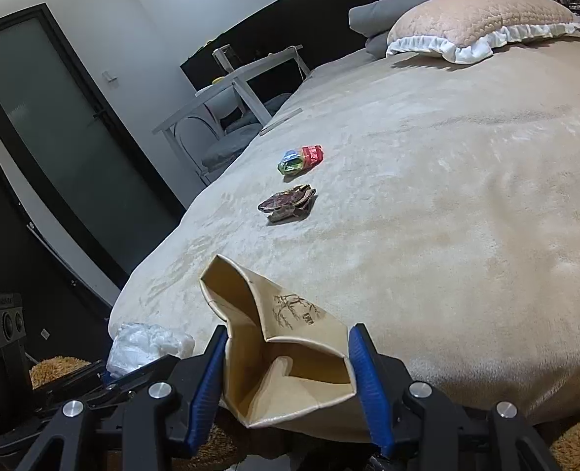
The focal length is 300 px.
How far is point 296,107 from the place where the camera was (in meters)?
0.974

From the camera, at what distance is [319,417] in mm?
247

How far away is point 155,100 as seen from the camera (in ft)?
5.903

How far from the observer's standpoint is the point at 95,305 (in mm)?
1152

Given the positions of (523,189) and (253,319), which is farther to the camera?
(523,189)

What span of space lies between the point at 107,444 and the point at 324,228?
281 mm

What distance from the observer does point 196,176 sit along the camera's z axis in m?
1.578

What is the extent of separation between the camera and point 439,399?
0.067m

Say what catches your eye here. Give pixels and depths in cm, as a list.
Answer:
- creased tan paper bag [282,351]: 12.5 cm

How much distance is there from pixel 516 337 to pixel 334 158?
1.136ft

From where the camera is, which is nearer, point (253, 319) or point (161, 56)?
point (253, 319)

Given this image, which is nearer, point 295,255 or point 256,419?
point 256,419

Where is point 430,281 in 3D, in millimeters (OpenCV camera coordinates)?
(106, 33, 209)

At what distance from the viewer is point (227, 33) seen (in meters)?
1.815

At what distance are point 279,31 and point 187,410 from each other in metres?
2.200

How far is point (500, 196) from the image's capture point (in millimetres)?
221

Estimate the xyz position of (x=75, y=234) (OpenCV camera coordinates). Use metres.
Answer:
(-1.063, -0.027, 1.236)

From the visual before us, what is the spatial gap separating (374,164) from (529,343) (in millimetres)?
282
